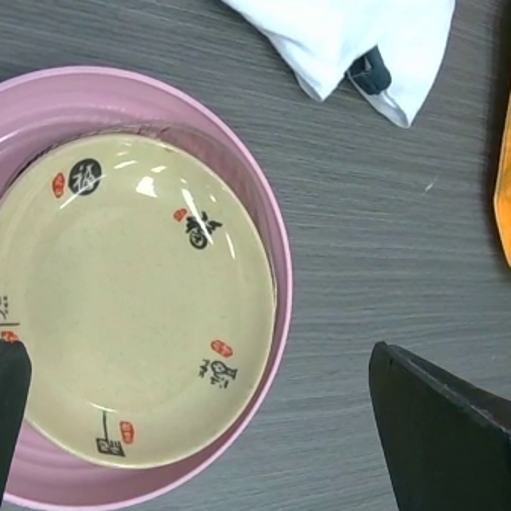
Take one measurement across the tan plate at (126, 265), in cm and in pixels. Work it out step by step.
Real size ≈ 15.0 cm
Edges: (51, 150), (205, 447)
Apparent size = √((205 − 51)² + (447 − 150)²) = 335 px
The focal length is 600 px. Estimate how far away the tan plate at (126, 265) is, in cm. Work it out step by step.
Distance from the camera = focal length × real size ÷ apparent size = 600 × 15.0 ÷ 335 = 26.9 cm
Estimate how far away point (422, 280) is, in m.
0.41
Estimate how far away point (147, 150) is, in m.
0.28
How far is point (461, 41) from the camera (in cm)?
43.0
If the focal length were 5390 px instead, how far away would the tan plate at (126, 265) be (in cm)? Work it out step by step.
Distance from the camera = focal length × real size ÷ apparent size = 5390 × 15.0 ÷ 335 = 241.3 cm
